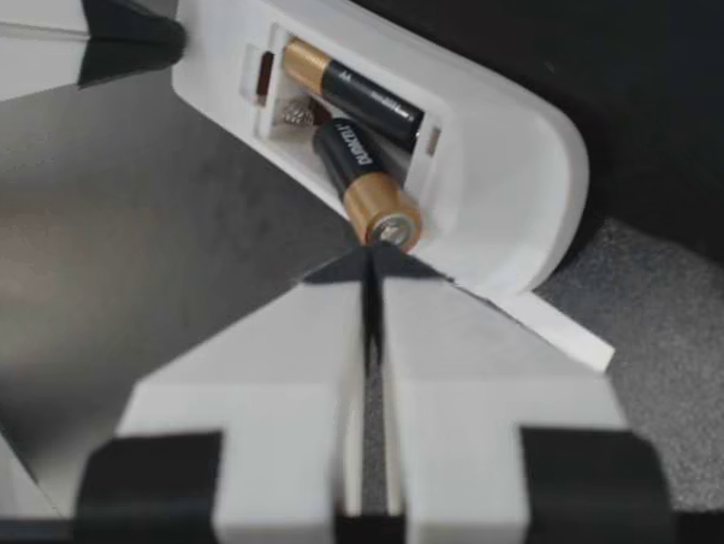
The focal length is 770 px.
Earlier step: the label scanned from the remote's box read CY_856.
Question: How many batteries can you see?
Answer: Two

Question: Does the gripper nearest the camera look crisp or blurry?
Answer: Blurry

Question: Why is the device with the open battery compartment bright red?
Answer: The device with the open battery compartment is actually white, not red.

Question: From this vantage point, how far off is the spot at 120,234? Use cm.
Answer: 33.5 centimetres

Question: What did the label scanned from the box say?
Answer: The label scanned from the box read CY_856.

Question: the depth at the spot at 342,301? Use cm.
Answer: 9.4 centimetres

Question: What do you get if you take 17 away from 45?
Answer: 28

